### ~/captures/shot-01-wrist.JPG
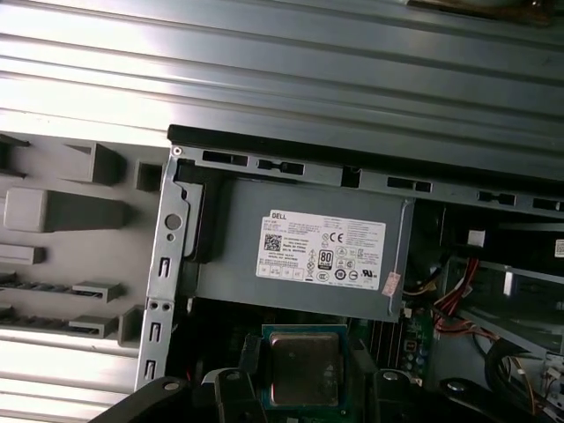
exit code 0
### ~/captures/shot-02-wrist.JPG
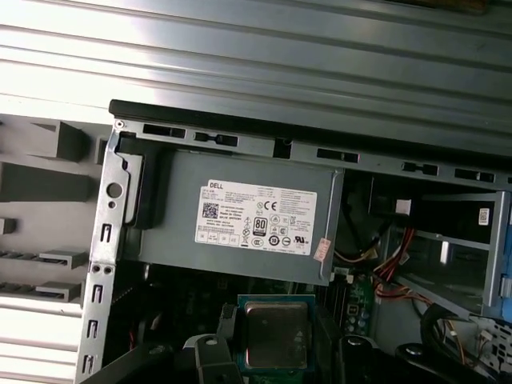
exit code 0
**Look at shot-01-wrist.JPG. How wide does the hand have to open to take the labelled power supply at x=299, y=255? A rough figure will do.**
8 cm.

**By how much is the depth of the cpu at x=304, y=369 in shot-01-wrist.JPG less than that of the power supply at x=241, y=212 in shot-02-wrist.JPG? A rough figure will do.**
6 cm.

